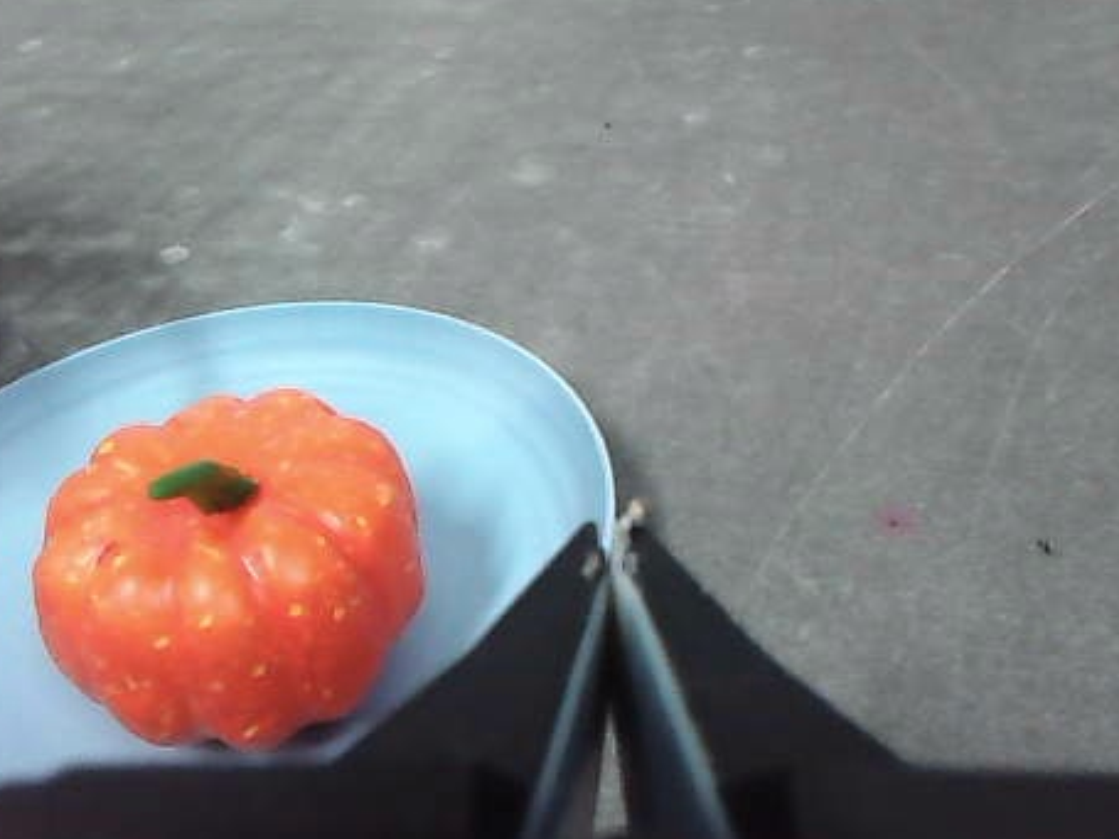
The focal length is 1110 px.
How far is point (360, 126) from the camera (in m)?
0.521
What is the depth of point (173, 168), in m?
0.497
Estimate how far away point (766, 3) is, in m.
0.623
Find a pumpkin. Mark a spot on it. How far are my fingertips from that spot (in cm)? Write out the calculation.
Where the fingertips would meet: pixel (611, 549), depth ≈ 13.4 cm
Pumpkin: pixel (229, 567), depth ≈ 22.0 cm
Forward = object depth − fingertip depth = 22.0 − 13.4 = 8.6 cm
Right of the fingertips ≈ -7.6 cm
Down from the fingertips ≈ 2.0 cm
Total distance = √(forward² + right² + down²) = √(8.6² + (-7.6)² + 2.0²) = 11.6 cm
